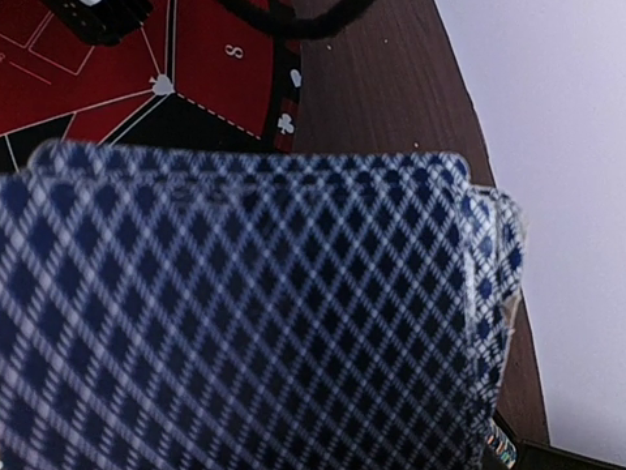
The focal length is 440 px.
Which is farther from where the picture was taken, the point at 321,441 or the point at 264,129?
the point at 264,129

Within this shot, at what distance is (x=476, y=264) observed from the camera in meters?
0.060

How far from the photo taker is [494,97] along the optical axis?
470 mm

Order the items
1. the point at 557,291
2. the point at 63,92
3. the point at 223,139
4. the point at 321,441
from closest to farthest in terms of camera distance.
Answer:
the point at 321,441 → the point at 63,92 → the point at 223,139 → the point at 557,291

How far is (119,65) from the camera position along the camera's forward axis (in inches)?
9.41

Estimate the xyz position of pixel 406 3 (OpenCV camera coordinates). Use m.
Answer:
(0.103, -0.262, 0.447)

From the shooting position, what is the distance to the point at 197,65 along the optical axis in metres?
0.273

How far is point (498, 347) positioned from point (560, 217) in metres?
0.452

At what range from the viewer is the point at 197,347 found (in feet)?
0.158

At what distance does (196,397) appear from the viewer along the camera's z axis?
48mm

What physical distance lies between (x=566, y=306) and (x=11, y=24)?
57.1 cm

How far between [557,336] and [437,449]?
0.489 m

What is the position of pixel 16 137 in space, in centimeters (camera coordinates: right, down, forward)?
(-16.0, -4.8, 19.7)

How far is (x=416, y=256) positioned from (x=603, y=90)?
17.85 inches

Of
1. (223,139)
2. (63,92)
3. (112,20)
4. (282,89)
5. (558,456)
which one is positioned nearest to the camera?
(112,20)

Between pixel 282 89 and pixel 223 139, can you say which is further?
pixel 282 89

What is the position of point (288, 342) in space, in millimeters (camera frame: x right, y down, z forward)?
(-3, 13, 53)

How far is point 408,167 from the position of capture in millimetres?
57

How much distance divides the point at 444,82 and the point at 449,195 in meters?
0.451

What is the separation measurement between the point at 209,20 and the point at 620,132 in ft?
1.323

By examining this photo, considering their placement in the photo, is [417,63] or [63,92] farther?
[417,63]

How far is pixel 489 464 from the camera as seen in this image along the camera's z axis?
0.227 feet

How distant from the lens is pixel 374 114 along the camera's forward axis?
37.4 cm
